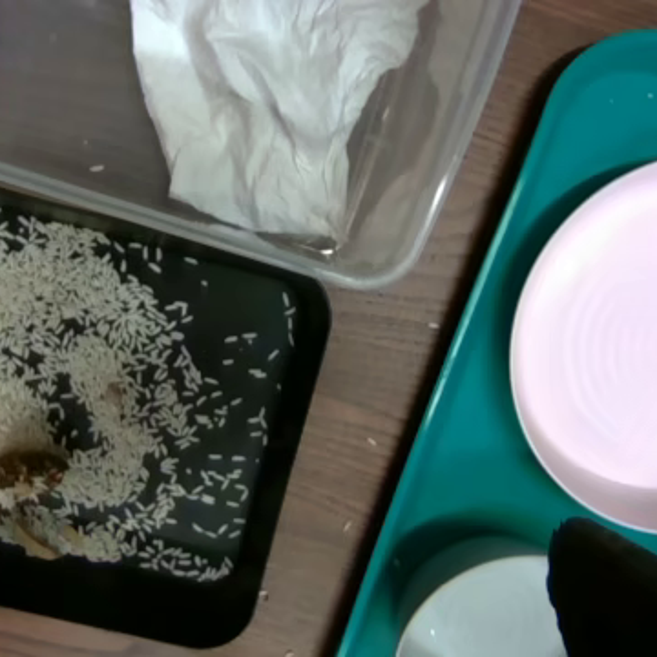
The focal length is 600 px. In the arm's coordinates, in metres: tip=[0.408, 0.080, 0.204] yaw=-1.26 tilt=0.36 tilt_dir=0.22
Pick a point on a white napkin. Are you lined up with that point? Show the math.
White napkin: pixel (261, 70)
Spot straight below the gripper: (254, 357)
Offset right in the image ≈ 0.003 m
Offset up in the image ≈ 0.129 m
Image right, in the arm's axes = (cos(yaw), sin(yaw)) = (cos(-1.26), sin(-1.26)) = (0.306, -0.952)
Image up, in the arm's axes = (-sin(yaw), cos(yaw)) = (0.952, 0.306)
Move = offset right × image right + offset up × image up = 0.003 × (0.306, -0.952) + 0.129 × (0.952, 0.306) = (0.124, 0.037) m
Target = tip + move = (0.408, 0.080) + (0.124, 0.037) = (0.532, 0.117) m
Distance to move = √(0.124² + 0.037²) = 0.129 m
Lined up (within 0.02 m)? 0.129 ≥ 0.02, so no
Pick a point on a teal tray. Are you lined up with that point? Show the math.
Teal tray: pixel (656, 97)
Spot straight below the gripper: (254, 357)
Offset right in the image ≈ 0.198 m
Offset up in the image ≈ 0.131 m
Image right, in the arm's axes = (cos(yaw), sin(yaw)) = (cos(-1.26), sin(-1.26)) = (0.306, -0.952)
Image up, in the arm's axes = (-sin(yaw), cos(yaw)) = (0.952, 0.306)
Move = offset right × image right + offset up × image up = 0.198 × (0.306, -0.952) + 0.131 × (0.952, 0.306) = (0.185, -0.148) m
Target = tip + move = (0.408, 0.080) + (0.185, -0.148) = (0.593, -0.068) m
Distance to move = √(0.185² + (-0.148)²) = 0.237 m
Lined up (within 0.02 m)? 0.237 ≥ 0.02, so no
